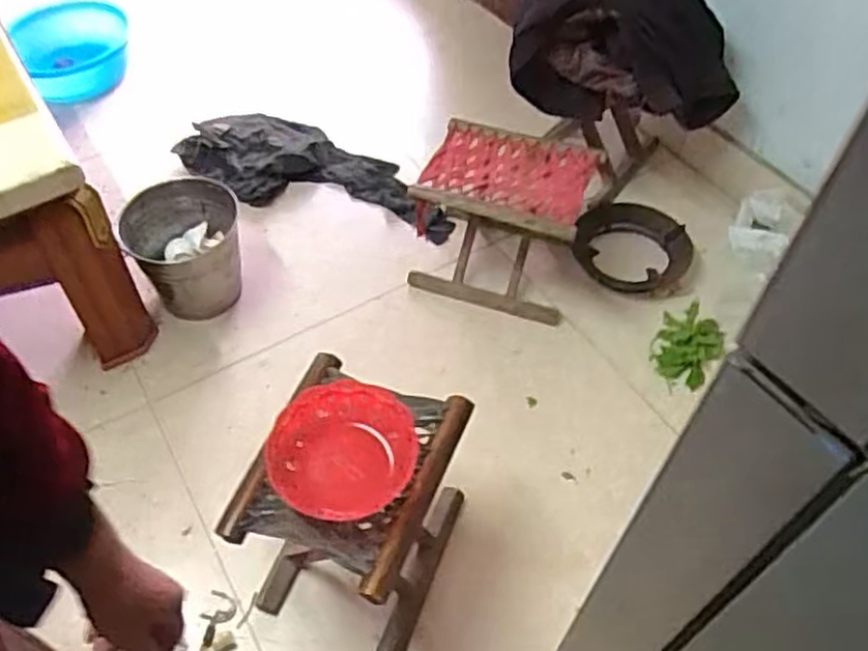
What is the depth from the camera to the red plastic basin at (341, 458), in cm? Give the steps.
Opposite edges: (263, 450), (420, 450)
Actual span across the line of sight ~ 20.7 cm
Apparent span = 420 - 263 = 157 px
Focal length ~ 750 px
Depth = focal length * actual span / apparent span = 750 * 20.7 / 157 = 98.9 cm
